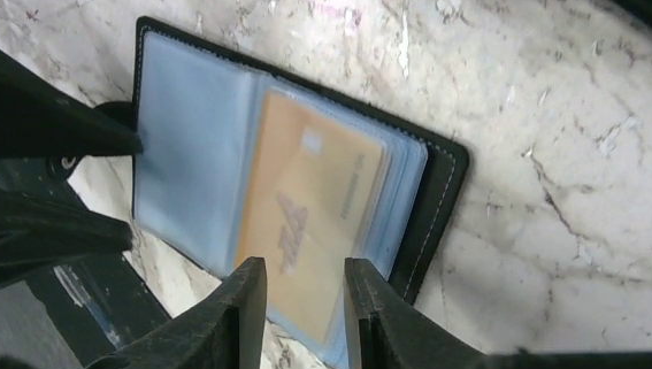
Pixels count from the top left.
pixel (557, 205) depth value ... 14.1 cm
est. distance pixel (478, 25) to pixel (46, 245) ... 16.9 cm
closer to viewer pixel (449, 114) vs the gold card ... pixel (449, 114)
